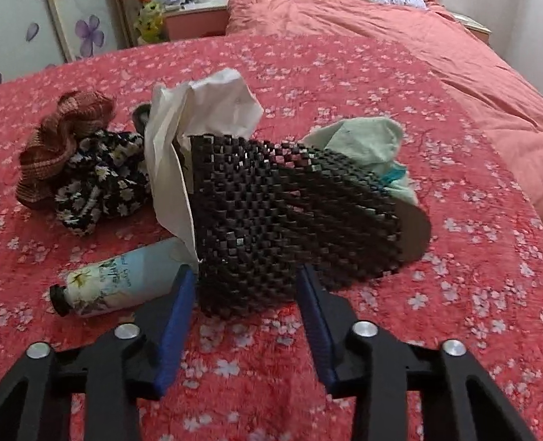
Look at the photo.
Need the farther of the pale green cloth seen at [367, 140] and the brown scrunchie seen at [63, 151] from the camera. pale green cloth
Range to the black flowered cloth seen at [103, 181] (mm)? 151
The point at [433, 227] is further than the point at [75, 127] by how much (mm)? 25
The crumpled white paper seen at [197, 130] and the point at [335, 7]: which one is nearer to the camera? crumpled white paper seen at [197, 130]
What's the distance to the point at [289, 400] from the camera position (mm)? 113
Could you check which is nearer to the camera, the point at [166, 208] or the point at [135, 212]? point at [166, 208]
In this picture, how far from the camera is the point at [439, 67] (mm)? 908
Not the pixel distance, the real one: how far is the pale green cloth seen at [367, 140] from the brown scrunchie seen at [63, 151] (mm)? 179
